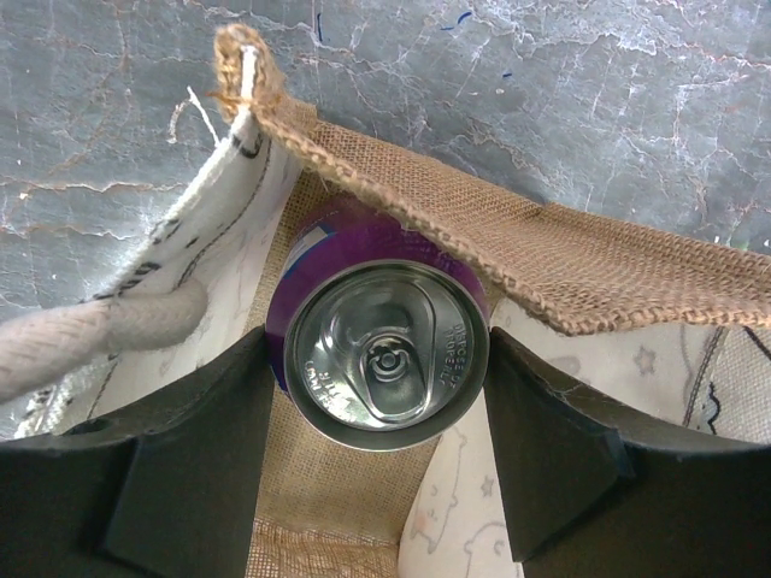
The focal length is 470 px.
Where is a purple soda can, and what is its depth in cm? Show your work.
Pixel: (378, 319)
Endpoints: (277, 287), (481, 386)
Size in the image = sqrt((481 - 277)**2 + (386 - 287)**2) = 227 px
Actual size ~ 6.1 cm
Depth = focal length * actual size / size in the image = 470 * 6.1 / 227 = 12.6 cm
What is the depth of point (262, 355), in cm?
12.6
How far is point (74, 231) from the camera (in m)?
0.210
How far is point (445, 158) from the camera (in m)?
0.222
